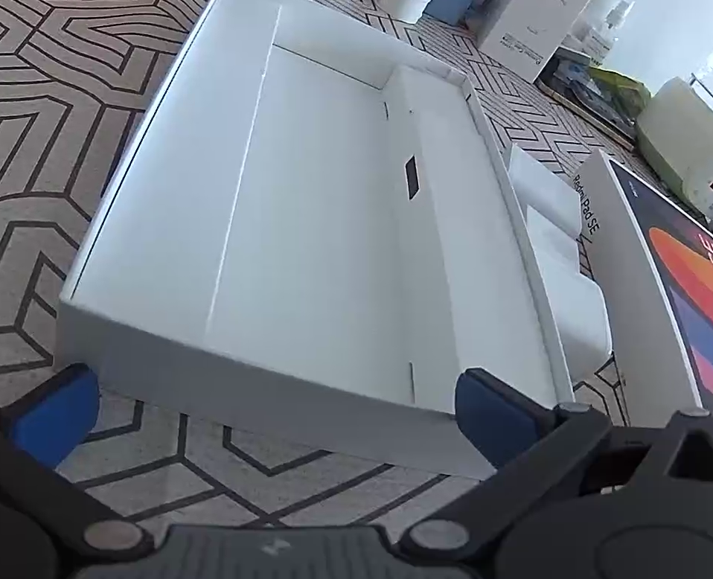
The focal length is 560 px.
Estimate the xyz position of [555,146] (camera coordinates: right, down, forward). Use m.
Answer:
(0.182, -0.123, 0.465)

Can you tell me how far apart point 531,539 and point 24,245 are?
6.79 inches

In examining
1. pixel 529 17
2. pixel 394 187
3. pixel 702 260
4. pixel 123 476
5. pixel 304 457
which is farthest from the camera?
pixel 529 17

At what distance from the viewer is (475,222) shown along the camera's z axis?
244 mm

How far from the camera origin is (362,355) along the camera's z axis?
0.674 feet

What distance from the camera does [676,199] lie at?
1.960 feet

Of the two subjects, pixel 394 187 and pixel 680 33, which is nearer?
pixel 394 187

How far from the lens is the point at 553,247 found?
0.950ft

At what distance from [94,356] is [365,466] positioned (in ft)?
0.31

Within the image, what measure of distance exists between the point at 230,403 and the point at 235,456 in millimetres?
19

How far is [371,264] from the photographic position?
24.0 cm

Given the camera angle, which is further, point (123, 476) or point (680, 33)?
point (680, 33)

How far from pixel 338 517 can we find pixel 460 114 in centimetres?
24.1

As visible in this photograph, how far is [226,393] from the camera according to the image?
0.15 metres

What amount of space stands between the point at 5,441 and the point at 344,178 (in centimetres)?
21.6

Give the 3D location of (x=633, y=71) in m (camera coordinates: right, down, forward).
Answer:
(0.403, -0.292, 0.671)

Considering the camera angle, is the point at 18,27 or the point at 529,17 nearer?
the point at 18,27

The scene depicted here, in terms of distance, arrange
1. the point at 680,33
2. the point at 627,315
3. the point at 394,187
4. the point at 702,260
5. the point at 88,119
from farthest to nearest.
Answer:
the point at 680,33
the point at 702,260
the point at 627,315
the point at 394,187
the point at 88,119

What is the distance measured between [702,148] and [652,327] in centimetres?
39.0

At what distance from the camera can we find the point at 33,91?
20.6 cm

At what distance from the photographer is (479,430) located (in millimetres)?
134

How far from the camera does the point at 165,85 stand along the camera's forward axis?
0.651 ft

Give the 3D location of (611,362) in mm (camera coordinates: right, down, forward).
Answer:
(148, 44, 295)
